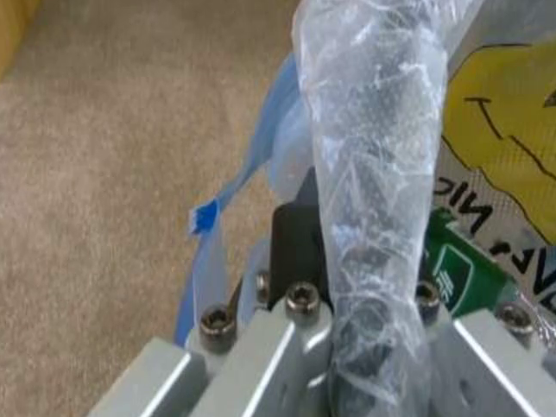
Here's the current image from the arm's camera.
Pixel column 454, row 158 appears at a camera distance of 22.6 cm.
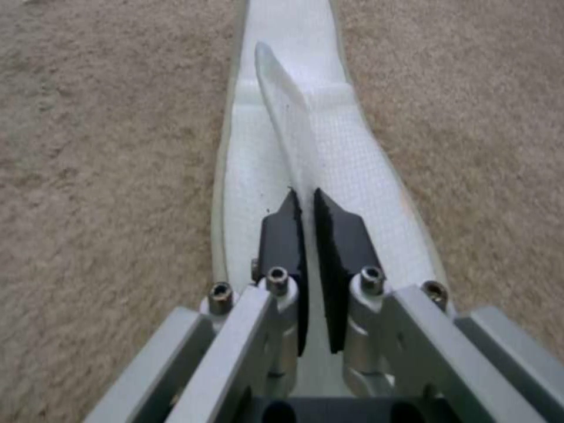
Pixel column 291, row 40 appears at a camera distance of 25.6 cm.
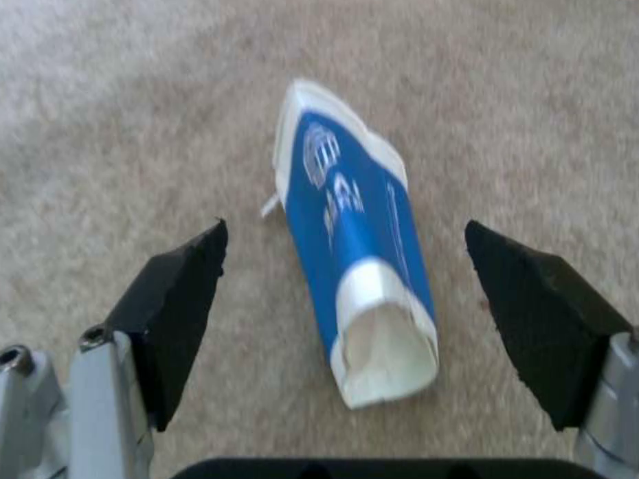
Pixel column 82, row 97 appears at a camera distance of 28.9 cm.
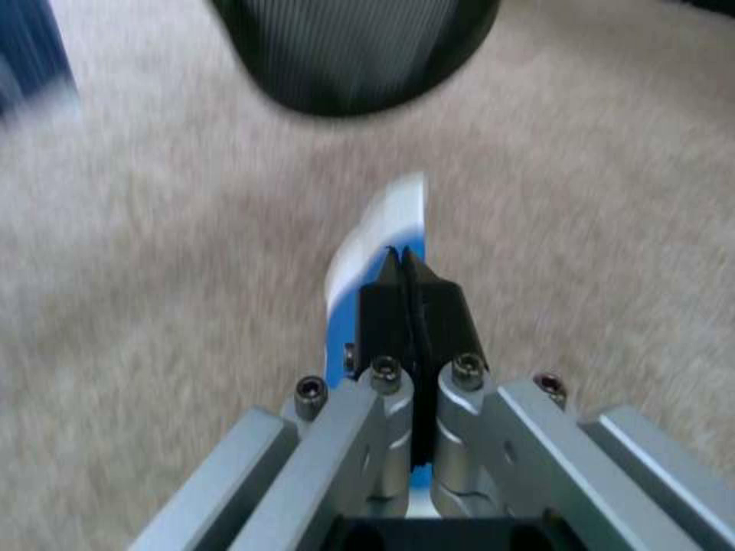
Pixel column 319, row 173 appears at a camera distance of 31.7 cm.
